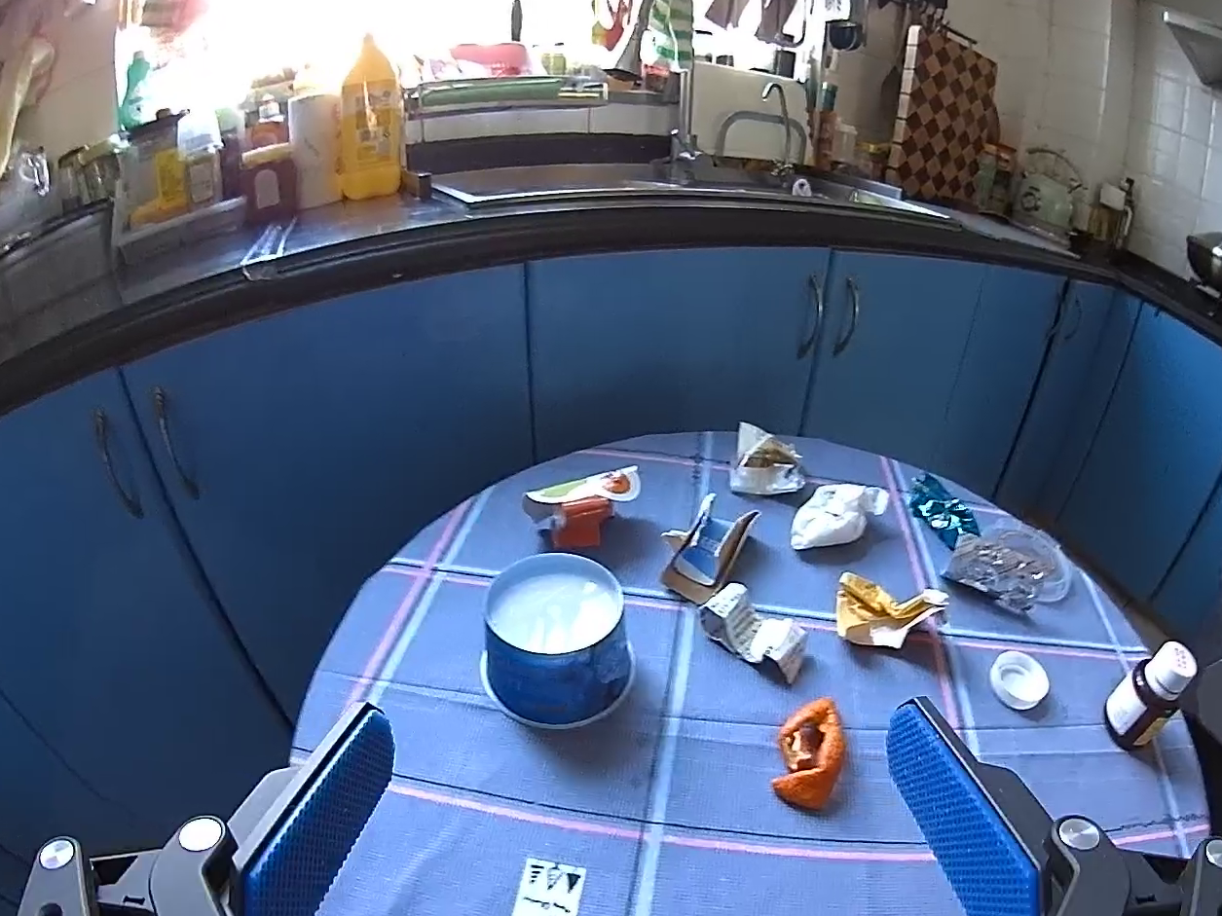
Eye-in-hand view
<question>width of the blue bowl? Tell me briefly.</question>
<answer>Just about 0.069 meters.</answer>
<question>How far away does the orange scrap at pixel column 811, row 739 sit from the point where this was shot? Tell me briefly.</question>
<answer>The camera is 0.284 meters from the orange scrap at pixel column 811, row 739.</answer>
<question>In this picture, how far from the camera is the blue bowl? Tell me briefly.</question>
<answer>About 0.275 meters.</answer>
